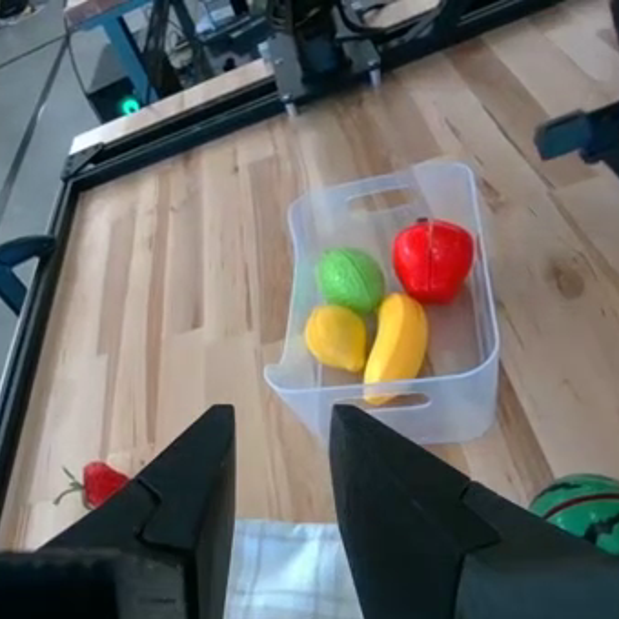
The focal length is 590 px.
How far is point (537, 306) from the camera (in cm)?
42.6
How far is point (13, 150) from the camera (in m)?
3.79
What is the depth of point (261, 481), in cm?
42.5
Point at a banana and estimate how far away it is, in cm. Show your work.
Location: (395, 343)
Edges: (378, 336), (427, 348)
Size in pixels = √((427 − 378)² + (348 − 336)²) = 50 px
Actual size ≈ 3.4 cm
Distance from the camera = focal length × actual size / size in pixels = 590 × 3.4 / 50 = 40.1 cm
